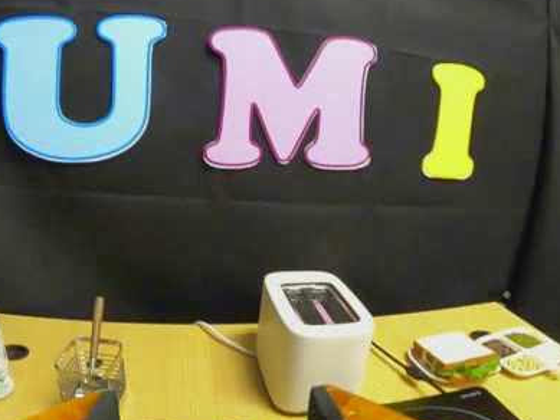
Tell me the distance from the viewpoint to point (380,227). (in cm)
roughly 101.6 centimeters
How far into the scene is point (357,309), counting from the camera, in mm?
roughly 638 millimeters
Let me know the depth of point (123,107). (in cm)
roughly 80.3 centimeters
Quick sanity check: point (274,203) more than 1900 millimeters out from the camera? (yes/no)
no
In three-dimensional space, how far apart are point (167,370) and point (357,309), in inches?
roughly 12.9 inches
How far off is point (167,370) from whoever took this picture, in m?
roughly 0.701 meters
